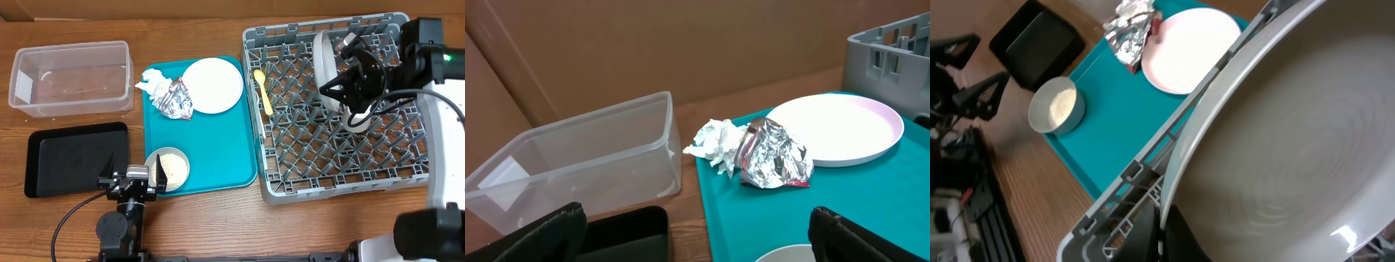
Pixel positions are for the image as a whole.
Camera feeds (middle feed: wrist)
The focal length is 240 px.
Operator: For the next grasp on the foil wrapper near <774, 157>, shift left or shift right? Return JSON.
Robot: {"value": "right"}
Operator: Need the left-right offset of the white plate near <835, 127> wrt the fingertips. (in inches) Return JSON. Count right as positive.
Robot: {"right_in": 8.5}
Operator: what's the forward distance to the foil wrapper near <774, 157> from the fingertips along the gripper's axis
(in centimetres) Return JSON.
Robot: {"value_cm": 18.6}
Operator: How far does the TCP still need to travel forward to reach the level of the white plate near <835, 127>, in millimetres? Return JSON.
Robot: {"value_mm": 264}
